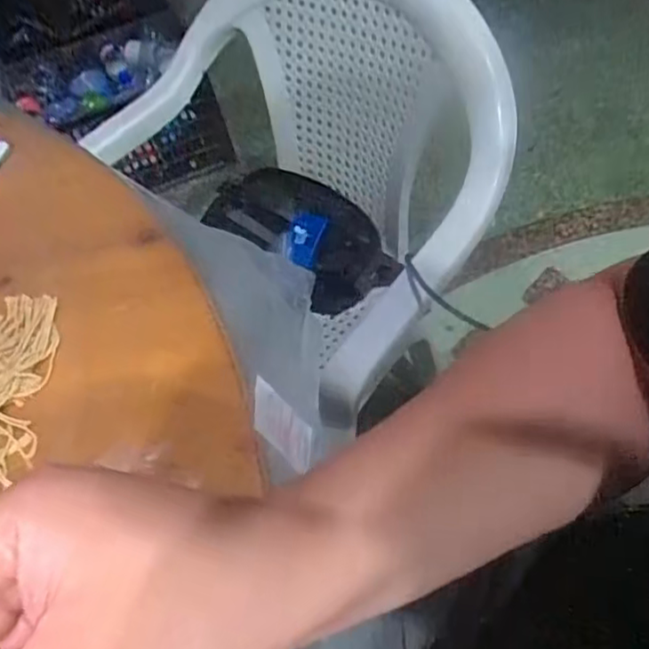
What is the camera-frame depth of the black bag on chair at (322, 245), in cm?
93.3
